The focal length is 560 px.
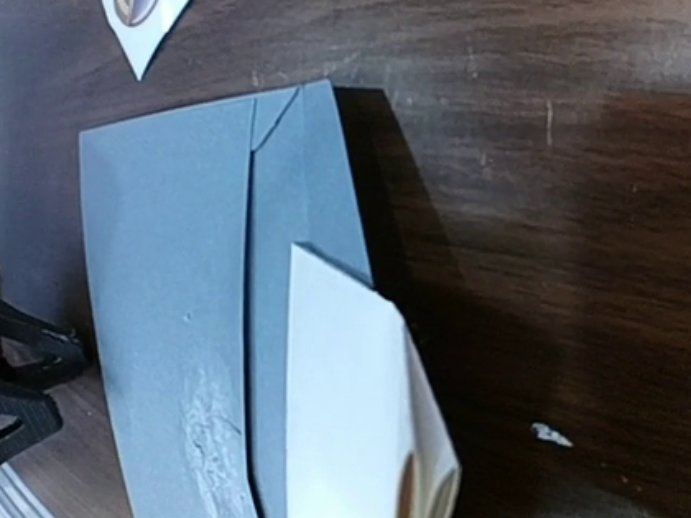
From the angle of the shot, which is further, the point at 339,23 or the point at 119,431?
the point at 119,431

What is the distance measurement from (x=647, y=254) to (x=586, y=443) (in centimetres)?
4.0

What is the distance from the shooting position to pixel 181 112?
0.15 meters

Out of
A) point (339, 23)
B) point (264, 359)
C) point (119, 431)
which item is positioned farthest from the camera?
point (119, 431)

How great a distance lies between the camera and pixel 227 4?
13.9cm

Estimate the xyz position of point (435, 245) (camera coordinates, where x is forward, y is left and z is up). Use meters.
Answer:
(0.114, -0.018, 0.003)

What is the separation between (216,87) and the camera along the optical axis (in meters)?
0.15

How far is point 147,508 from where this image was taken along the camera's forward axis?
0.21 metres

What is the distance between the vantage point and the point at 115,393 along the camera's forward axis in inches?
7.96

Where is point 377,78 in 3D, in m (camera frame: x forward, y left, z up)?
(0.115, -0.007, 0.039)

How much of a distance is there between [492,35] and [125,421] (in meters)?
0.19

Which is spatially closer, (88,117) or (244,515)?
(244,515)

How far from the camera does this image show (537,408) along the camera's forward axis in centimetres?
10.5

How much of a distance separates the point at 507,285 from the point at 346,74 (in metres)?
0.06

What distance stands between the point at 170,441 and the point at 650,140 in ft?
0.57

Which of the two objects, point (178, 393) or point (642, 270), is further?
point (178, 393)

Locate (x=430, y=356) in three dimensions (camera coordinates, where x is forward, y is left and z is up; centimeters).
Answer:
(11.9, -1.8, -2.1)

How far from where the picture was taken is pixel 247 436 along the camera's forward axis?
0.16m

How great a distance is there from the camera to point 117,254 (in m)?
0.18

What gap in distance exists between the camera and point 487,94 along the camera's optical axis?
102mm

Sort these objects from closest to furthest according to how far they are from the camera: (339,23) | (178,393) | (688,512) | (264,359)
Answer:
(688,512) < (339,23) < (264,359) < (178,393)

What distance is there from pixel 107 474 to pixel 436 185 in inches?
8.15

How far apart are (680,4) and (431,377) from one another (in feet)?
0.30
